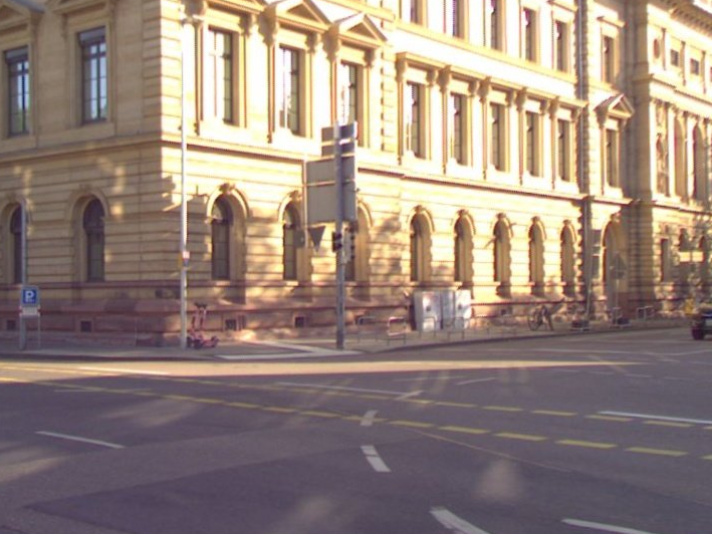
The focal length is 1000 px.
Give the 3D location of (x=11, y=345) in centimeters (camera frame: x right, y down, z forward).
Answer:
(-1016, 225, 2851)

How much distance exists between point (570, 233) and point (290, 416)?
37838 mm

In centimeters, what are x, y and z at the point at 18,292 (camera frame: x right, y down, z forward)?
(-906, 66, 2599)

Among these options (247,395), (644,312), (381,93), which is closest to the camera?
(247,395)

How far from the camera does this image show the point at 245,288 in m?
29.8

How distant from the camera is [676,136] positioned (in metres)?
57.3

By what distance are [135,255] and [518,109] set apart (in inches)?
875

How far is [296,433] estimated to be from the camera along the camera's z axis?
10.2 metres

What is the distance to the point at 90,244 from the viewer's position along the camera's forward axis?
96.7 ft

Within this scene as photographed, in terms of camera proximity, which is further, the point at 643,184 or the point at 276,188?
the point at 643,184

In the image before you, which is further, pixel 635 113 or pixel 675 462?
pixel 635 113

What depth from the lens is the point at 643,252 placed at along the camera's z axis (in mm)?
52223

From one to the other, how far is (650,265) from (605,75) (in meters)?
9.42

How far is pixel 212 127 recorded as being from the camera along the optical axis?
1137 inches

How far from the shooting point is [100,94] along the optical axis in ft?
97.4

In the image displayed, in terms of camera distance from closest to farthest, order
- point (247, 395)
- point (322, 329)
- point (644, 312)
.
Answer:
point (247, 395) → point (322, 329) → point (644, 312)

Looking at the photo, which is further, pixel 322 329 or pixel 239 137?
pixel 322 329

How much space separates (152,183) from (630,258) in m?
31.3

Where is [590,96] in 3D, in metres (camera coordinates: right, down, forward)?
(10.92, -7.82, 49.29)

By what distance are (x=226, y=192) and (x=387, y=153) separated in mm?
8614

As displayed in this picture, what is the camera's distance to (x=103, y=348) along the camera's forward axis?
2657cm

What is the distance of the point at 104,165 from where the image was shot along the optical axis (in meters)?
28.4

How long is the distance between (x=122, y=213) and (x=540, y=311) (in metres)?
22.9
